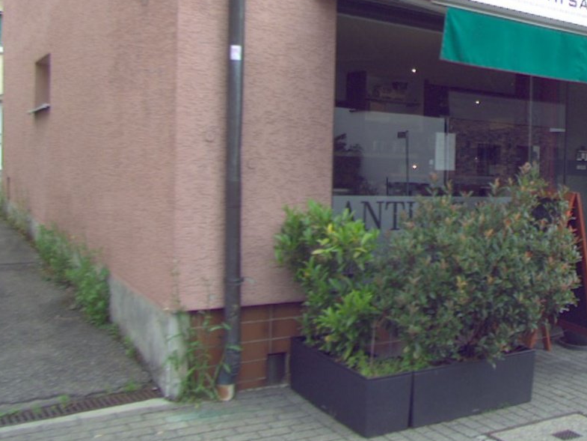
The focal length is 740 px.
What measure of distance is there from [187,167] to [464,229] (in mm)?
1774

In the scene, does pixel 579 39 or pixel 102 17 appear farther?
pixel 102 17

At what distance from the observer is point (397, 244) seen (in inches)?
170

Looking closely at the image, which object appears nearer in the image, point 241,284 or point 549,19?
point 549,19

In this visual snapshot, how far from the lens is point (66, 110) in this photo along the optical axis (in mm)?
7594

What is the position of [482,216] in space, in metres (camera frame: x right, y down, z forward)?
(1.14, -0.02, 4.36)

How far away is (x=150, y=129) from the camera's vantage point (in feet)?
17.1

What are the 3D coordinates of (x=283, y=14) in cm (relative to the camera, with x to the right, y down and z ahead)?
(-5, -131, 495)

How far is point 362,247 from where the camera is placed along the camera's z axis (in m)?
4.50

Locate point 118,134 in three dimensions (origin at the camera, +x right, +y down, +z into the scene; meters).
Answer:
(-1.30, -0.63, 5.91)

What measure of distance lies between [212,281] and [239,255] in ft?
0.80

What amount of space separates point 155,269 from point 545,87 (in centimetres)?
371

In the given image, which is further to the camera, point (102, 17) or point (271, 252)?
point (102, 17)

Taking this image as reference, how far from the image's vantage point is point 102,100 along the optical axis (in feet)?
20.9

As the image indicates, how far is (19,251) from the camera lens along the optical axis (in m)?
8.74

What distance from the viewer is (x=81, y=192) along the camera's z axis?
702 centimetres

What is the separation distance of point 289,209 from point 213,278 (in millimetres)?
663

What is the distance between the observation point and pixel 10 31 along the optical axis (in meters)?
10.9

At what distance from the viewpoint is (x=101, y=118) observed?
6345 mm

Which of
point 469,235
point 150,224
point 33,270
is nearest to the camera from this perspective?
point 469,235

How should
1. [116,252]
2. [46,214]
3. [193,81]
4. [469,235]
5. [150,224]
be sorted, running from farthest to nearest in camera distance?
1. [46,214]
2. [116,252]
3. [150,224]
4. [193,81]
5. [469,235]

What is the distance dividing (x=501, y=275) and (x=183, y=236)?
6.36 ft

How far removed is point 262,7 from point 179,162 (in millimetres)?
1122
